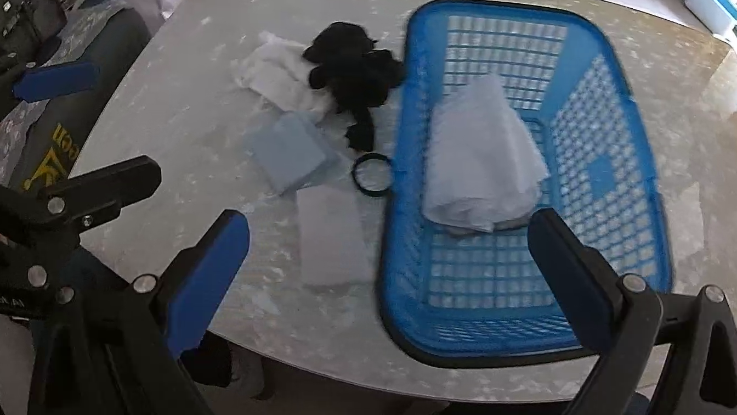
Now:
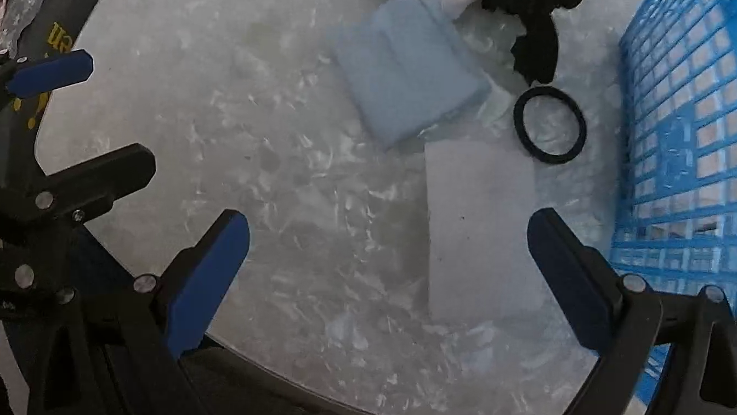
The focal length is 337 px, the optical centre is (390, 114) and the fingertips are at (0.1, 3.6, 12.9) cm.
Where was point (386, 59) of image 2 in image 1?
[279, 148]
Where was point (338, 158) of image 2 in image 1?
[257, 205]
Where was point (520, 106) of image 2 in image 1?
[355, 166]
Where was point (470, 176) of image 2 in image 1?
[319, 204]
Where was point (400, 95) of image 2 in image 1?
[285, 167]
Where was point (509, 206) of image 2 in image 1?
[342, 219]
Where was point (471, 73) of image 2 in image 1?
[323, 151]
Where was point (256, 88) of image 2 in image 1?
[213, 170]
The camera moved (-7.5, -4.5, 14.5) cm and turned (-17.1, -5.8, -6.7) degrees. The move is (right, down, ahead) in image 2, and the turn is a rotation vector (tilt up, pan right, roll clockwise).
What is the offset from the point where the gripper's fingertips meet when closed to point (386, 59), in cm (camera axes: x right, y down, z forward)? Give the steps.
In image 1: (279, 148)
Lens distortion: too large to triangulate
Depth by eye: about 19.3 cm
Right of the camera = (x - centre x) * depth / focal length = (386 - 390) * 19.3 / 337 = -0.2 cm
Down from the camera = (y - centre y) * depth / focal length = (59 - 114) * 19.3 / 337 = -3.1 cm
From the fingertips = (right, down, depth) - fingertips = (-0.2, -3.1, 19.3) - (0.1, 3.6, 12.9) = (-0.3, -6.7, 6.4) cm
Between the fingers? no
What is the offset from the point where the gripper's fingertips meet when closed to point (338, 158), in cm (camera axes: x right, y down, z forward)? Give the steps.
In image 1: (257, 205)
Lens distortion: too large to triangulate
Depth by eye: about 18.7 cm
Right of the camera = (x - centre x) * depth / focal length = (338 - 390) * 18.7 / 337 = -2.9 cm
Down from the camera = (y - centre y) * depth / focal length = (158 - 114) * 18.7 / 337 = 2.4 cm
From the fingertips = (right, down, depth) - fingertips = (-2.9, 2.4, 18.7) - (0.1, 3.6, 12.9) = (-3.0, -1.2, 5.8) cm
Between the fingers? no
